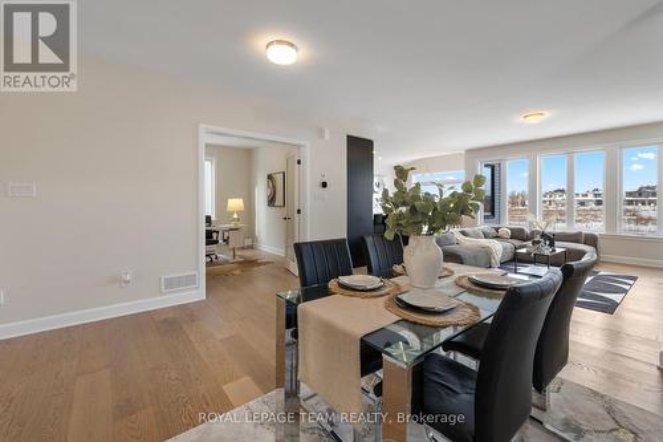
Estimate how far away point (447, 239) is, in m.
4.822
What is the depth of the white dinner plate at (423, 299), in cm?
133.5
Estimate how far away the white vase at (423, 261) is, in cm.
154.6
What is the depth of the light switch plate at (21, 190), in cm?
255.9
